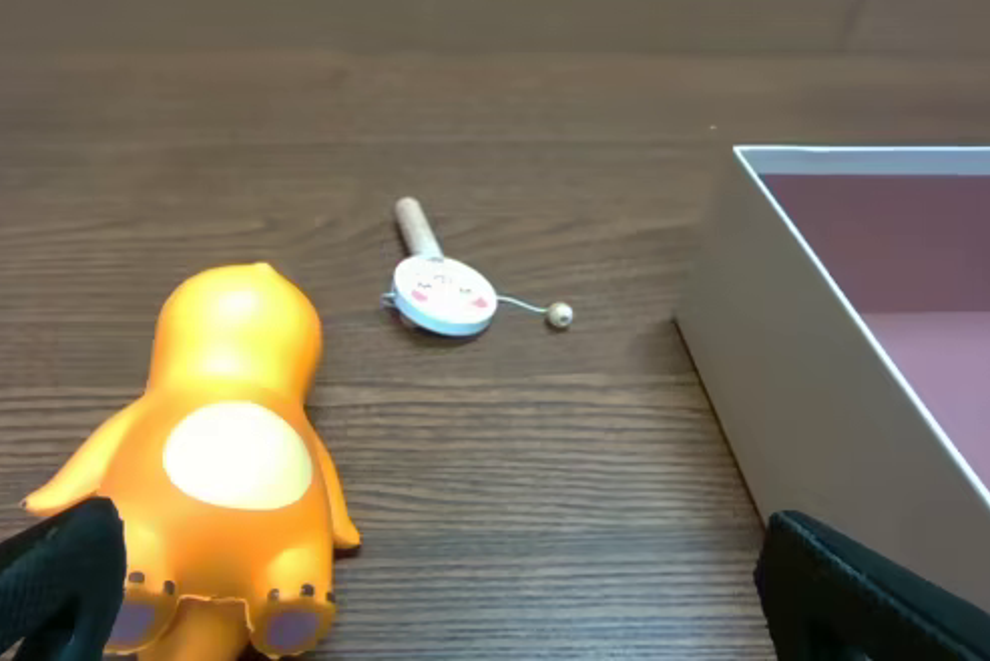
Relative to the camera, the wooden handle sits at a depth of 34.4 cm.
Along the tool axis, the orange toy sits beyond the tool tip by 6.0 cm.
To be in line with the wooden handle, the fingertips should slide 1.7 cm left.
